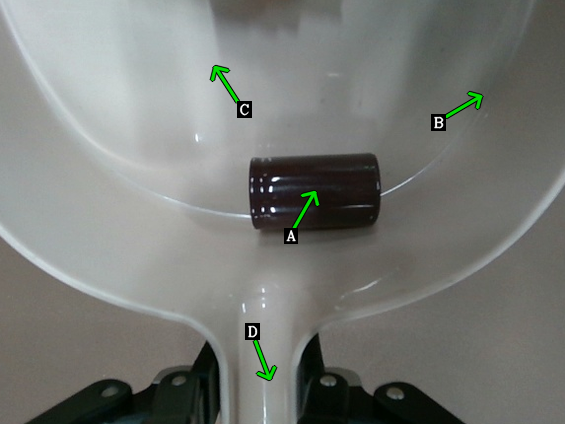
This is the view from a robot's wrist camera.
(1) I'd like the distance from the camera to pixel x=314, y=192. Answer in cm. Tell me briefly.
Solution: Looks like 16.4 centimetres.
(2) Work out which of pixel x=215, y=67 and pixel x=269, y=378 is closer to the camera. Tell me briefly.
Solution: Pixel x=269, y=378 is closer to the camera.
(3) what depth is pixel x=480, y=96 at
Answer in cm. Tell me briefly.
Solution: 16.0 centimetres from the camera.
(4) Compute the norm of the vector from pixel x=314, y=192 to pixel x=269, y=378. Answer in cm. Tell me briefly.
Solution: Straight line: 7.6 centimetres.
